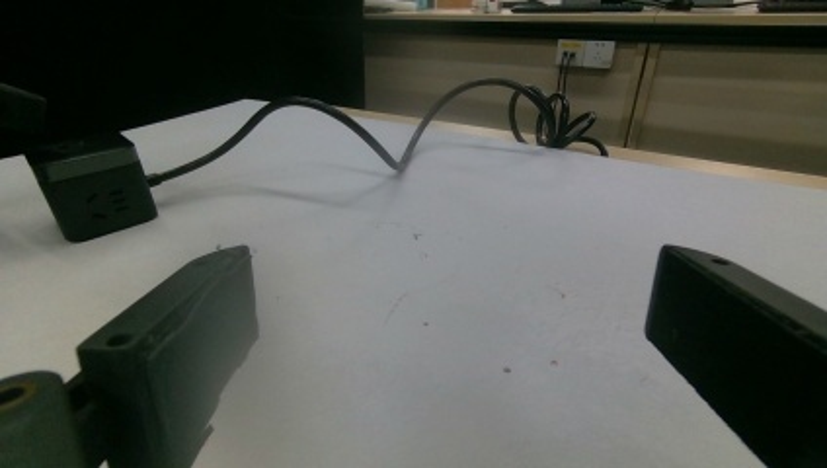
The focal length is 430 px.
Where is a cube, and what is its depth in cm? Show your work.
Position in the image: (92, 186)
Opposite edges: (78, 141), (106, 232)
Apparent size = sqrt((106 - 78)**2 + (232 - 141)**2) = 95 px
Actual size ~ 6.4 cm
Depth = focal length * actual size / apparent size = 430 * 6.4 / 95 = 29.0 cm
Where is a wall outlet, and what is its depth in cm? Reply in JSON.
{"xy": [590, 51], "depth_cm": 133.2}
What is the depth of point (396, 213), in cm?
31.5
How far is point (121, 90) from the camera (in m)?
0.902
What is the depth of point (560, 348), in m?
0.195
